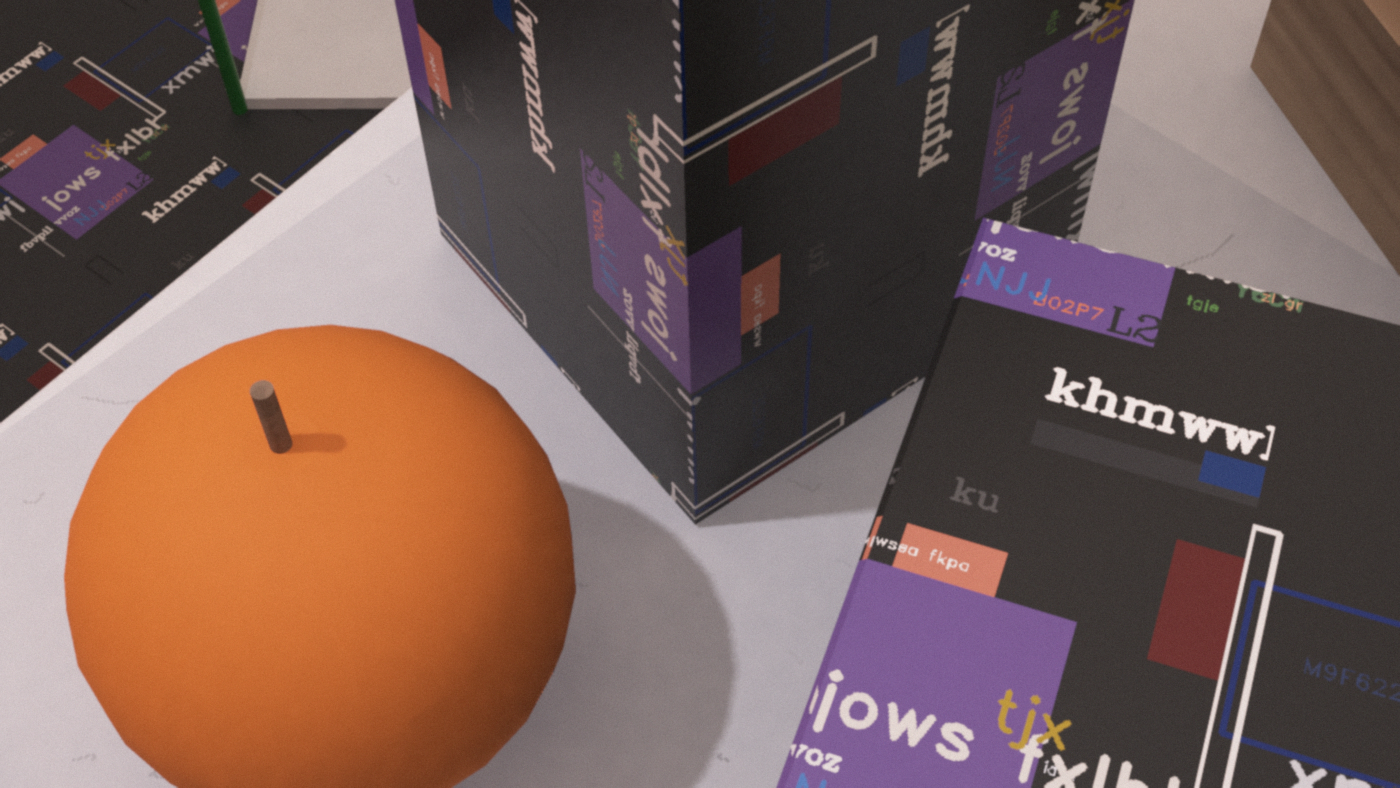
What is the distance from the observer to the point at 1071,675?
0.168 m

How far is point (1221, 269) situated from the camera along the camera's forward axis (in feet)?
0.925

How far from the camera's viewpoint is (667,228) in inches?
8.22

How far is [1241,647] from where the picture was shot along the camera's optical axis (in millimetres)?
169

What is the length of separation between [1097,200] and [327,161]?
0.407 ft

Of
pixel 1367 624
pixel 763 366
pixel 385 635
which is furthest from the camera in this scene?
pixel 763 366

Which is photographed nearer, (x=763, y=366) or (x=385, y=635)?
(x=385, y=635)

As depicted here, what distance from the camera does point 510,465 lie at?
0.685ft

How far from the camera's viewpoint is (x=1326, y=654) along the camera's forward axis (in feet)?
0.554

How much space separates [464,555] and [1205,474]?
0.257ft

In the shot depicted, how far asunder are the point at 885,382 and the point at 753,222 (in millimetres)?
57

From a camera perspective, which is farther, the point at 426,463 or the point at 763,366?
the point at 763,366

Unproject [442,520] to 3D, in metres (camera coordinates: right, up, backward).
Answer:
(-0.028, -0.014, -0.199)

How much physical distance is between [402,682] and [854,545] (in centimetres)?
7.9

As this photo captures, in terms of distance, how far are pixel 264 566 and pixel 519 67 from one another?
0.226 feet

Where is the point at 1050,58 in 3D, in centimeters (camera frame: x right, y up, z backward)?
(4.4, 4.2, -22.9)

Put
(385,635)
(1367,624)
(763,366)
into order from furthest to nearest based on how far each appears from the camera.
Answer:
(763,366)
(385,635)
(1367,624)

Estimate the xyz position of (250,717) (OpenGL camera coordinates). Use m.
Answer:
(-0.048, -0.034, -0.195)

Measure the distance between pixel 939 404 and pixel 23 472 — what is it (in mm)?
144

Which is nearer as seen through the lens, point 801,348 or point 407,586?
point 407,586

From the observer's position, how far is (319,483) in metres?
0.196

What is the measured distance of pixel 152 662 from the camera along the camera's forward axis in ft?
0.641

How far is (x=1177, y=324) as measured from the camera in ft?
0.628
